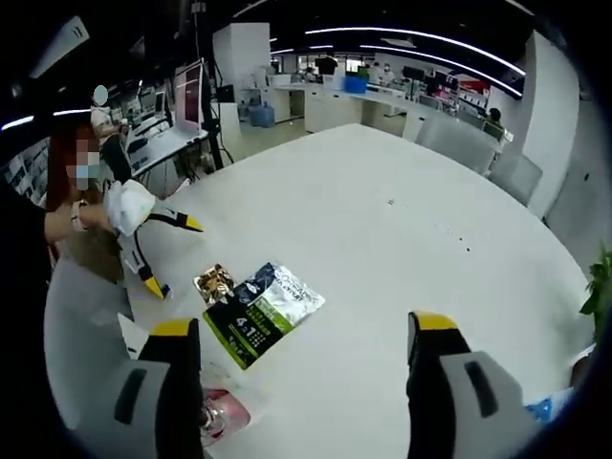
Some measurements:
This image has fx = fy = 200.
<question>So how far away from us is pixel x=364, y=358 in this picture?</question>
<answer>22.1 centimeters</answer>
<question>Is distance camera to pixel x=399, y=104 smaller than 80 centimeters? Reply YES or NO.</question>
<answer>NO</answer>
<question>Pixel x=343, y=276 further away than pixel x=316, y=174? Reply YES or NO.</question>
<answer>NO</answer>
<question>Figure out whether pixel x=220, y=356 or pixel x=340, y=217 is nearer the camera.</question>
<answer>Pixel x=220, y=356</answer>
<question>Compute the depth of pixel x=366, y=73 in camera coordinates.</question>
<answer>380.5 centimeters</answer>
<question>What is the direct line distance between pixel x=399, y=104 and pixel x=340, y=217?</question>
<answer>222.7 centimeters</answer>
